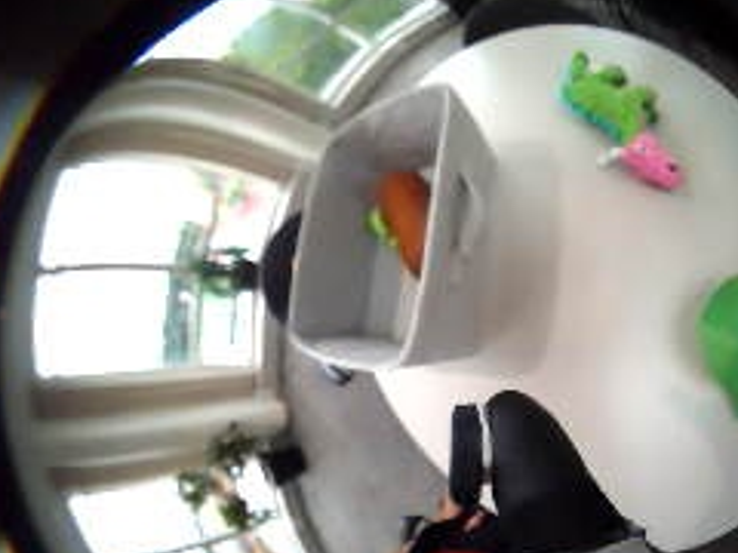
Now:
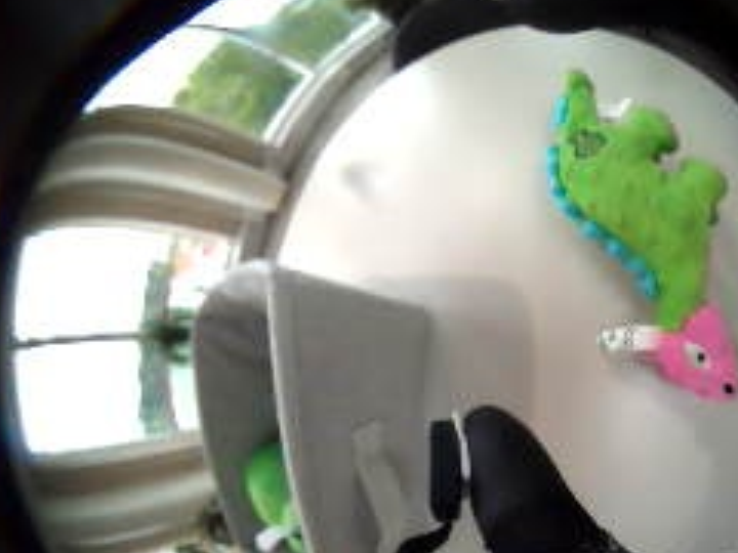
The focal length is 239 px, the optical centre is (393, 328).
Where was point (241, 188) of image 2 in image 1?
[296, 139]
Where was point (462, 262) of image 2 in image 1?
[511, 131]
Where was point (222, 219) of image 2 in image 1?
[274, 167]
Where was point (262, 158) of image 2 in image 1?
[317, 115]
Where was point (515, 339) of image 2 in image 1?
[545, 167]
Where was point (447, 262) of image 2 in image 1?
[501, 132]
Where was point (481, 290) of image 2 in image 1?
[522, 144]
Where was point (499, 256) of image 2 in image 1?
[533, 127]
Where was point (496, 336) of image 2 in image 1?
[533, 166]
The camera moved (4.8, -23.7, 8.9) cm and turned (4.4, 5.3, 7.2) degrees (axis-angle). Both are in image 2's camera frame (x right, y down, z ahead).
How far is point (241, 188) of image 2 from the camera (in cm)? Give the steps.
Same point in image 1: (296, 139)
Lens distortion: too large to triangulate
Depth by eye ≈ 146.0 cm
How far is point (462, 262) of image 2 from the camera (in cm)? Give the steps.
Same point in image 1: (511, 131)
Lens distortion: too large to triangulate
Depth by eye ≈ 22.2 cm
